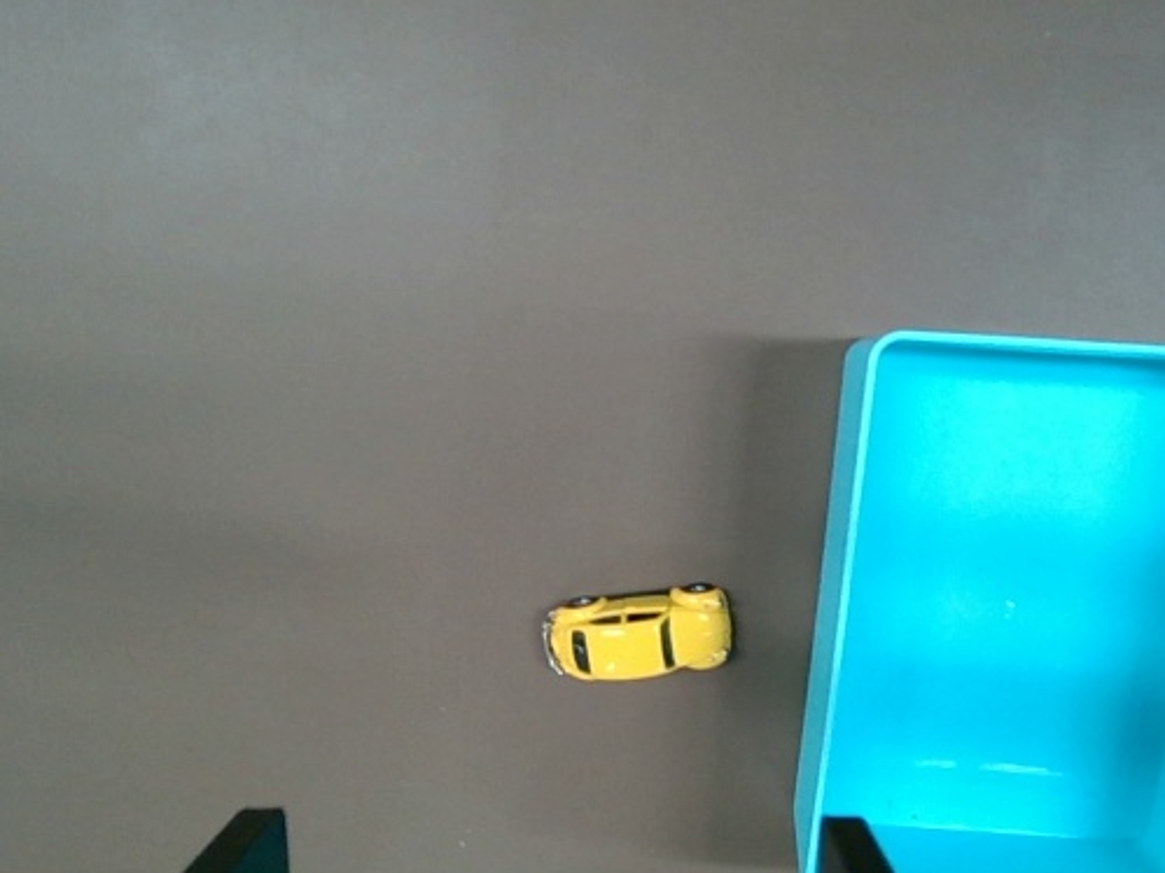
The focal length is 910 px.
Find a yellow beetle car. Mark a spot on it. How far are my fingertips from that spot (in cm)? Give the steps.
Where the fingertips would meet: at (562, 834), depth: about 16.4 cm
Yellow beetle car: at (640, 633), depth: about 50.2 cm
Ahead = object depth - fingertip depth = 50.2 - 16.4 = 33.8 cm
Right of the fingertips: about 2.1 cm
Down from the fingertips: about 1.1 cm
Straight-line distance = sqrt(ahead^2 + right^2 + down^2) = sqrt(33.8^2 + 2.1^2 + 1.1^2) = 33.9 cm
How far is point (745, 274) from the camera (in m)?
0.487
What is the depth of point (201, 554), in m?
0.538
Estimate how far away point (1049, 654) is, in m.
0.528
